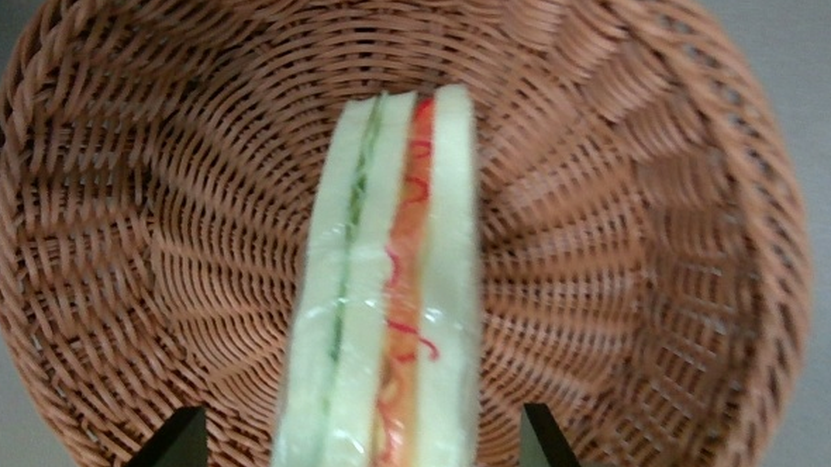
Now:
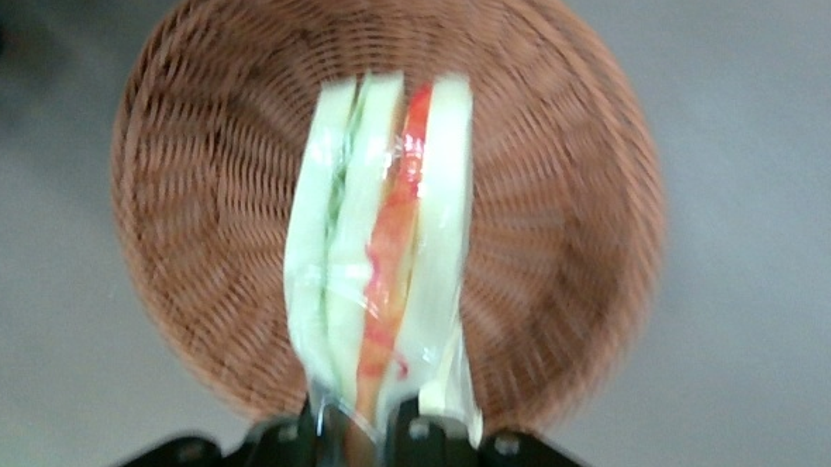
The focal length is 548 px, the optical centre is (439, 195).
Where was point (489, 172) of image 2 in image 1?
[528, 221]
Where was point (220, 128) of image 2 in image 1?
[150, 160]
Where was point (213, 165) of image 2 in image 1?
[142, 210]
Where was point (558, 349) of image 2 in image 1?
[625, 463]
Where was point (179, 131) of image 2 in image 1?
[87, 167]
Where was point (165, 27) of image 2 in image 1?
[44, 18]
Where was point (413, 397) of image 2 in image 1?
moved
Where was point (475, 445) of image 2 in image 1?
on the gripper
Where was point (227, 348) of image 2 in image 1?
hidden
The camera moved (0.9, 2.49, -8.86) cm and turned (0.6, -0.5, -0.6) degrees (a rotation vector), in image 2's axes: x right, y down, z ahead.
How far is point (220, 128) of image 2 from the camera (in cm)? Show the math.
In image 1: (150, 160)
Lens distortion: small
Without the rotation = (150, 160) rotated by (-0.6, 0.5, 0.6) degrees = (157, 163)
Disparity in x = 157 - 220 = -63 px
Pixels from centre = 157 - 439 = -282 px
Depth = (focal length × move right - pixels from centre × move ahead) / disparity = (548 × 0.9 - (-282) × (-8.86)) / (-63) = (493.2 - 2498.52) / (-63) = -2005.32 / (-63) = 31.8 cm
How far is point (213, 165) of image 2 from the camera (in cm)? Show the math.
In image 1: (142, 210)
Lens distortion: small
Without the rotation = (142, 210) rotated by (-0.6, 0.5, 0.6) degrees = (148, 213)
Disparity in x = 148 - 213 = -65 px
Pixels from centre = 148 - 439 = -291 px
Depth = (focal length × move right - pixels from centre × move ahead) / disparity = (548 × 0.9 - (-291) × (-8.86)) / (-65) = (493.2 - 2578.26) / (-65) = -2085.06 / (-65) = 32.1 cm
